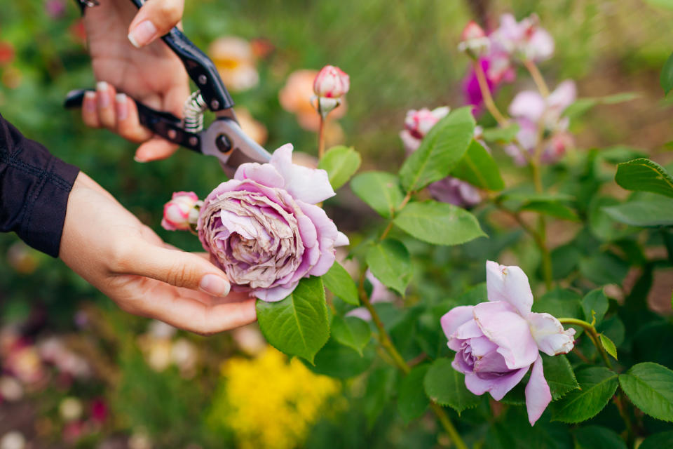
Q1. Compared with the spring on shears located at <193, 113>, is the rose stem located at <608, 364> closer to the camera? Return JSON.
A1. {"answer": true}

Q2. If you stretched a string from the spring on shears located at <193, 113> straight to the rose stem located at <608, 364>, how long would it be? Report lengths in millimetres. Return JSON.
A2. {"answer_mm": 287}

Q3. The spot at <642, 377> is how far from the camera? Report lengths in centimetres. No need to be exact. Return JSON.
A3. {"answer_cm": 26}

